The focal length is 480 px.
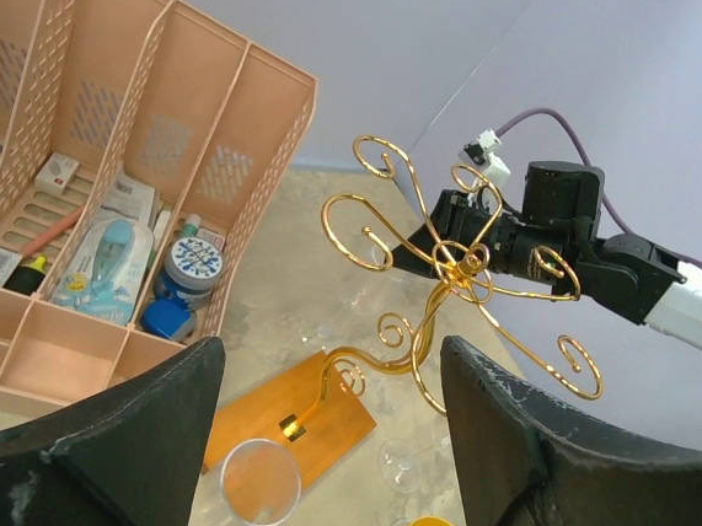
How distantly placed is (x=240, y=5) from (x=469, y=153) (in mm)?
356

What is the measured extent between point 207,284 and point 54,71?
0.267 metres

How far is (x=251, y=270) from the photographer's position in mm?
680

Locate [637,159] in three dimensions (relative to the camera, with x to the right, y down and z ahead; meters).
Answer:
(0.467, -0.169, 0.767)

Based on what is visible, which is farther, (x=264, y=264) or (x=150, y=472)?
(x=264, y=264)

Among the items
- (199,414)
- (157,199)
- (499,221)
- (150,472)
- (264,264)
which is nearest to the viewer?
(150,472)

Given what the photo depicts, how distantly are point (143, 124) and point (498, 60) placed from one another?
2.224 ft

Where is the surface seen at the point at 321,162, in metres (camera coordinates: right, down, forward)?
(-0.058, -0.197, 0.944)

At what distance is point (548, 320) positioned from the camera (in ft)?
2.893

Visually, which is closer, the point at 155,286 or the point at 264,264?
the point at 155,286

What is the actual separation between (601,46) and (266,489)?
84.4 centimetres

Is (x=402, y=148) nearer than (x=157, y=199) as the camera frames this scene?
No

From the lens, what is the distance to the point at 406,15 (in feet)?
2.485

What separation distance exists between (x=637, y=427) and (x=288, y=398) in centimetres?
60.9

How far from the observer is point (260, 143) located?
58.0 cm

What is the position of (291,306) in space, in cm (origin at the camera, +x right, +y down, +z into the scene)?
(-8.3, 6.2, 68.0)

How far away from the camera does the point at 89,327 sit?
1.405 ft

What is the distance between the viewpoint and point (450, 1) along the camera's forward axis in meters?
0.777

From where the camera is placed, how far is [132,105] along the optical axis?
0.496 m

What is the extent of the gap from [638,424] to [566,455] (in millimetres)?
885

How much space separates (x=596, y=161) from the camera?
81.2 centimetres

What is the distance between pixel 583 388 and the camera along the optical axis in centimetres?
84.4

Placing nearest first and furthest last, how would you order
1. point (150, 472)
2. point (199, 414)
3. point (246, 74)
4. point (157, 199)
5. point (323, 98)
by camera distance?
point (150, 472), point (199, 414), point (246, 74), point (157, 199), point (323, 98)
